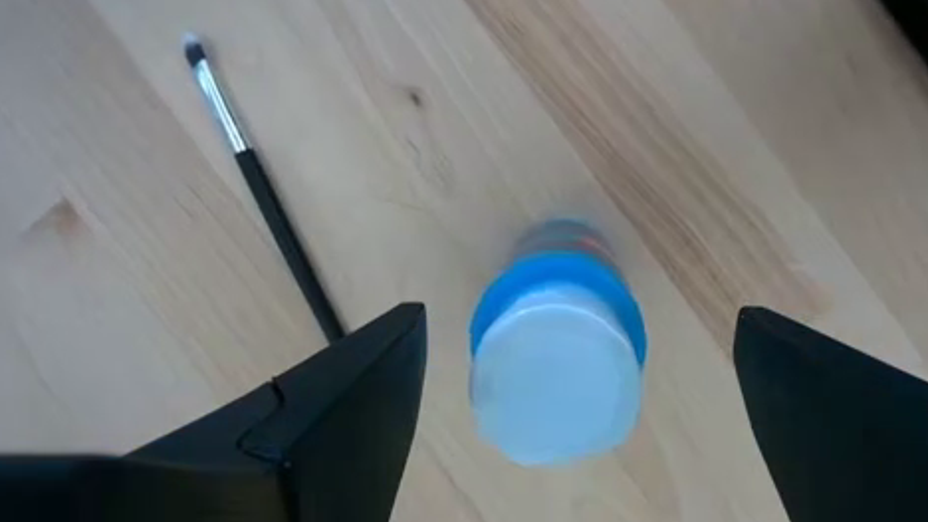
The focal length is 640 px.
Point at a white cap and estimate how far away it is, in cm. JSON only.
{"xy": [556, 376], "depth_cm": 9.8}
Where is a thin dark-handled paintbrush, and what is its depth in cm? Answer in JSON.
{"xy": [193, 52], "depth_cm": 19.7}
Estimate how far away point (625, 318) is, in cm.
11.4
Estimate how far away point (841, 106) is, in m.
0.188
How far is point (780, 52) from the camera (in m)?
0.187
